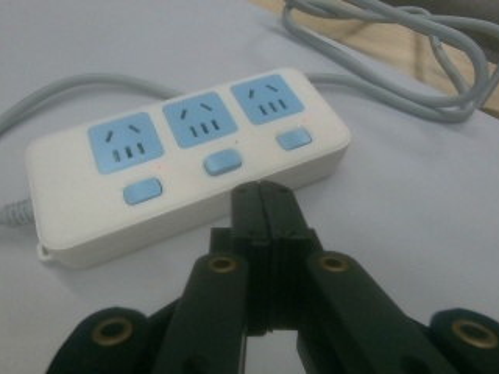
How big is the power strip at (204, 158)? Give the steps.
Actual size ≈ 16.7 cm
Opposite edges: (34, 210), (340, 118)
Size in the image = √((340 − 34)² + (210 − 118)²) = 320 px
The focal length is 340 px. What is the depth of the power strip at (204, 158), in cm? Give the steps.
Distance = focal length × actual size / size in the image = 340 × 16.7 / 320 = 17.7 cm
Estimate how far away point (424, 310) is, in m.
0.17
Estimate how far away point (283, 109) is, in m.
0.20
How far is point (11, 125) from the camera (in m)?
0.22
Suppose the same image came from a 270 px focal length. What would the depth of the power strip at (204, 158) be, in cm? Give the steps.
Distance = focal length × actual size / size in the image = 270 × 16.7 / 320 = 14.1 cm
